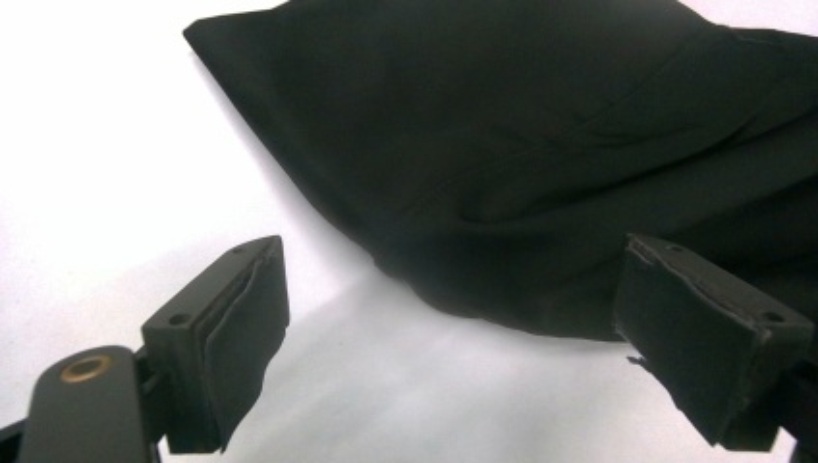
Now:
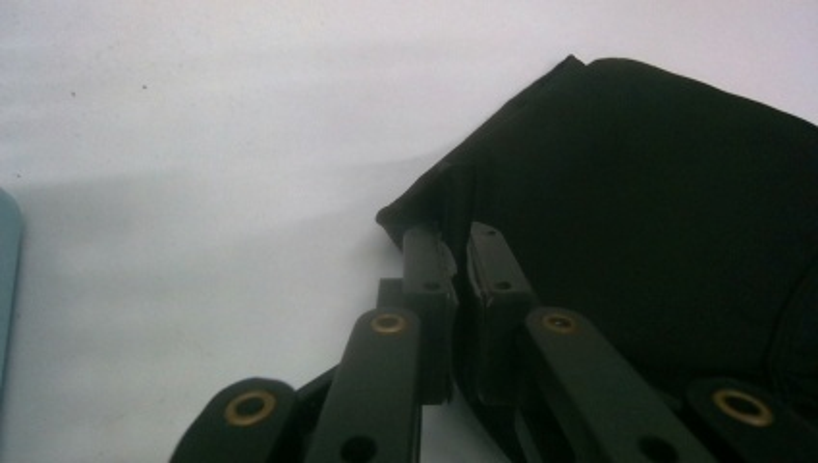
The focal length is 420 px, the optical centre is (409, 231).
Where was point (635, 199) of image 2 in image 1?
[349, 38]
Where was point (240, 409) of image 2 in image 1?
on the gripper
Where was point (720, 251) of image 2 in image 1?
[429, 59]
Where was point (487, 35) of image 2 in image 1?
out of view
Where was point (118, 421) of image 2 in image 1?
out of view
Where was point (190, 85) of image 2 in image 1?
out of view
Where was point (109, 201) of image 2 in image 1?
out of view
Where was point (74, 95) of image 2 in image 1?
out of view
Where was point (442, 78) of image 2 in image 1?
out of view
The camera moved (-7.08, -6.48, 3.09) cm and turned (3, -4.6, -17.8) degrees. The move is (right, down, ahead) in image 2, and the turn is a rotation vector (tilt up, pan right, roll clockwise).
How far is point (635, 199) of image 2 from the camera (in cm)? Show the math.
In image 1: (349, 38)
Lens distortion: small
Without the rotation = (349, 38) rotated by (-3, 4.6, 17.8) degrees = (440, 61)
Shift in x = 440 - 635 = -195 px
Pixels from centre = 440 - 409 = 31 px
Depth = (focal length · move right - pixels from centre · move ahead) / shift = (420 · (-7.08) - 31 · 3.09) / (-195) = (-2973.6 - 95.79) / (-195) = -3069.39 / (-195) = 15.7 cm
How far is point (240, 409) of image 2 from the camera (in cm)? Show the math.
In image 1: it moves with the camera, so can't triangulate
Depth ≈ 5.7 cm
